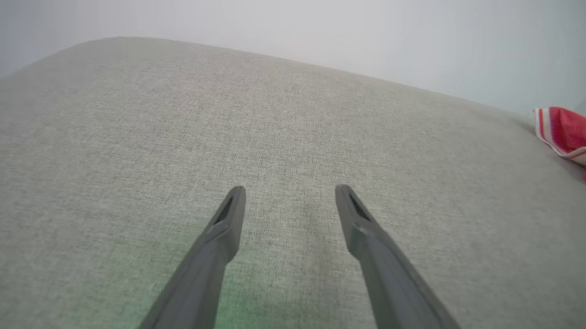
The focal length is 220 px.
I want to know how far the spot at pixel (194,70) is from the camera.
roughly 24.3cm
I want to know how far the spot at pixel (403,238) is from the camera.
roughly 13.4cm
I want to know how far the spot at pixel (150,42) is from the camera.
roughly 30.4cm
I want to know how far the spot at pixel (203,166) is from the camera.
roughly 14.8cm
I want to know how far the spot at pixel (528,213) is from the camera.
roughly 16.4cm
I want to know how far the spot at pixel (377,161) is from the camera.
roughly 17.6cm
